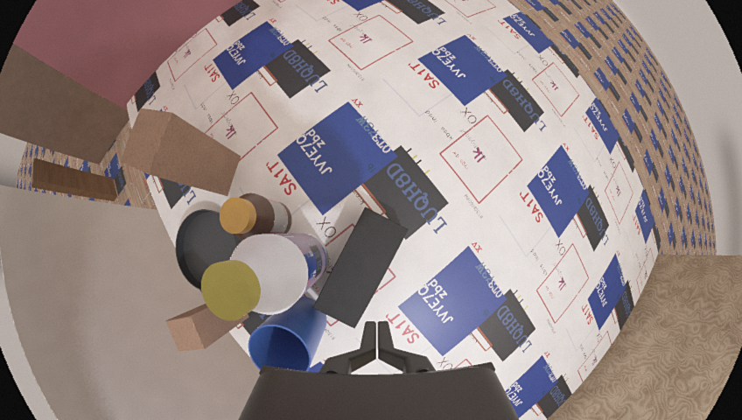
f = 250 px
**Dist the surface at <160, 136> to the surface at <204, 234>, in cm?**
16

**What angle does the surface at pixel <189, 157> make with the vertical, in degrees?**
0

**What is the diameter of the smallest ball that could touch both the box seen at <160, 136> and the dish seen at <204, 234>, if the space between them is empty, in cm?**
2

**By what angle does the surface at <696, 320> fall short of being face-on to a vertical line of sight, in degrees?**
90

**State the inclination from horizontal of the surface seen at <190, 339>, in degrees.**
0

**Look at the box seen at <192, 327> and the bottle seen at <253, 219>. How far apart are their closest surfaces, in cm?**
8

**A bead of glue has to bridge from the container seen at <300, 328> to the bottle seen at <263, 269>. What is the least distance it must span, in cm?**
2

